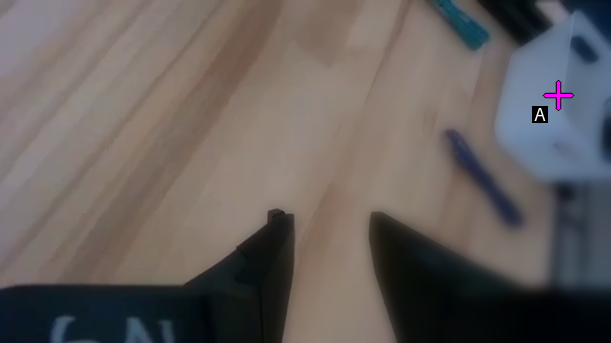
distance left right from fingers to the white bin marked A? 27.2 cm right
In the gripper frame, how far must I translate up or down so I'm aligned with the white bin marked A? 2.2 cm up
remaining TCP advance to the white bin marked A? 25.9 cm
